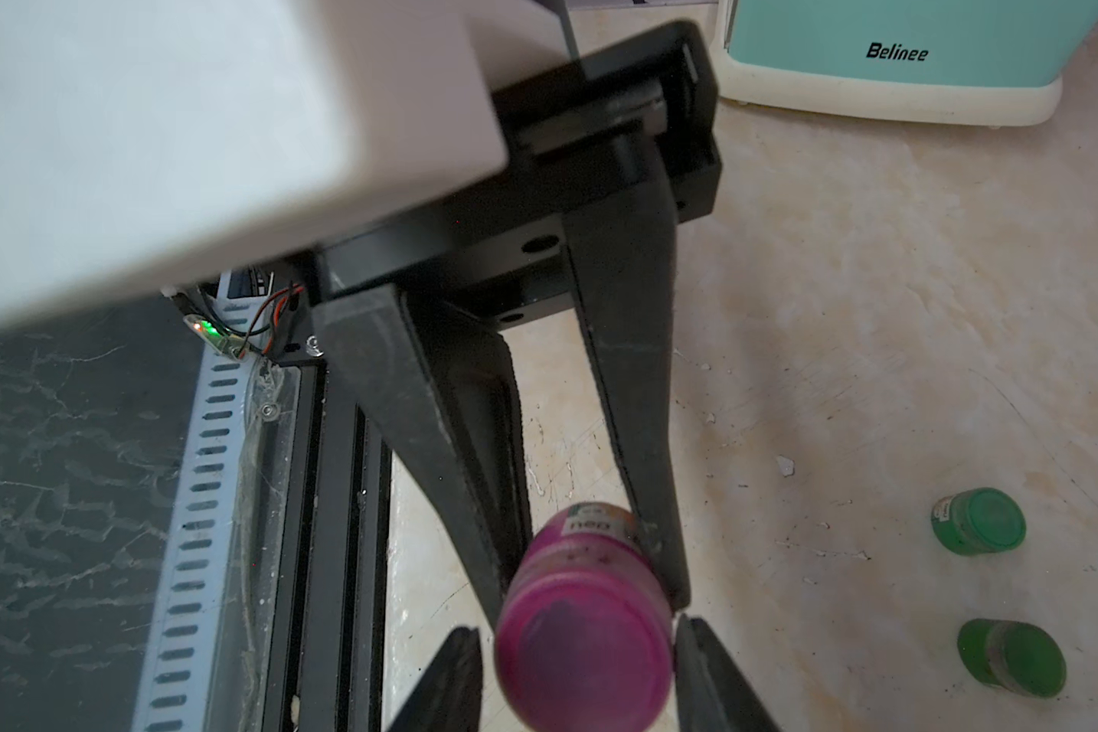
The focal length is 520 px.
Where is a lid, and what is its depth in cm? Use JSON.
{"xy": [585, 671], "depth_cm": 9.3}
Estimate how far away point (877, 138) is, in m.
0.457
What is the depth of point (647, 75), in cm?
9.5
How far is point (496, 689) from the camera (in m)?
0.291
